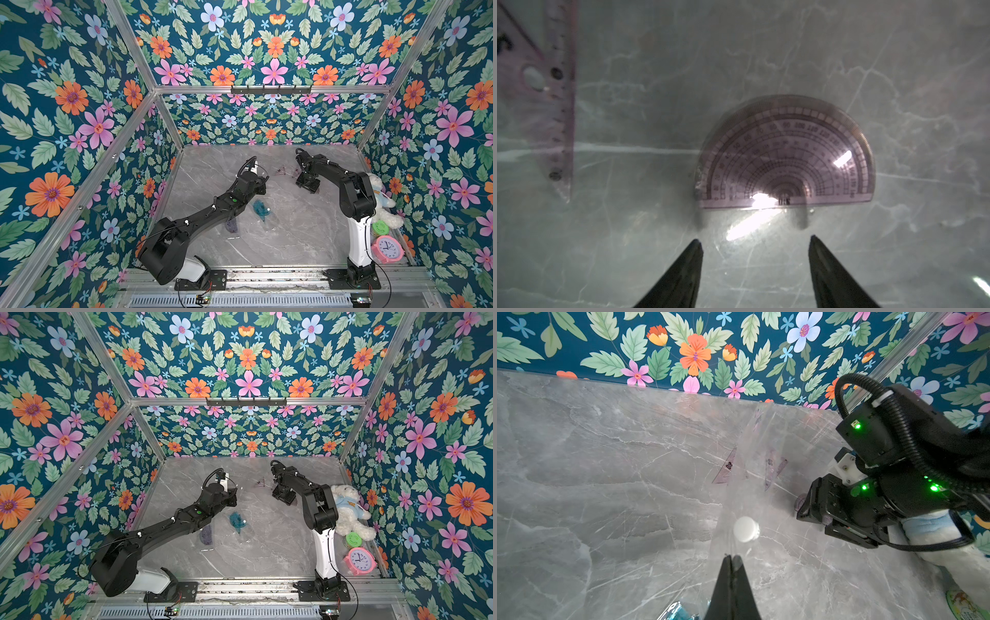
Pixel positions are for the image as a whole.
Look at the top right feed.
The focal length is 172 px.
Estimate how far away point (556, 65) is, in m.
0.076
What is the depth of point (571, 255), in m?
0.110
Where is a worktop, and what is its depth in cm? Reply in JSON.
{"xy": [897, 79], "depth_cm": 7.9}
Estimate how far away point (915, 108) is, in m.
0.084
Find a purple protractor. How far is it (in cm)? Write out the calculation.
Position in the image: (785, 160)
Edges: (699, 153), (870, 147)
Apparent size = √((870 - 699)² + (153 - 147)²) = 171 px
Actual size ≈ 8.8 cm
Depth = focal length · actual size / apparent size = 172 · 8.8 / 171 = 8.9 cm
